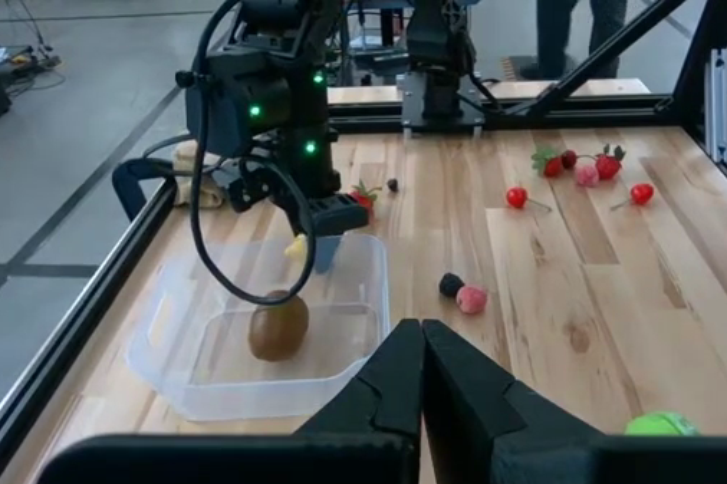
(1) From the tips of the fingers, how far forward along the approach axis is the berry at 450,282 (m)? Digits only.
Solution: 0.332
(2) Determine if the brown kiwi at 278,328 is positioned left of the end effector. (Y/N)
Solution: Y
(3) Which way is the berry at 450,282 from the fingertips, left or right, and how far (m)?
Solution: 0.053 to the right
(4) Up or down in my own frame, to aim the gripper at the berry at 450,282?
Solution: down
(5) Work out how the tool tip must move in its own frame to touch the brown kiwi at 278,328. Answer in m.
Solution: 0.105 to the left, then 0.137 down, then 0.266 forward
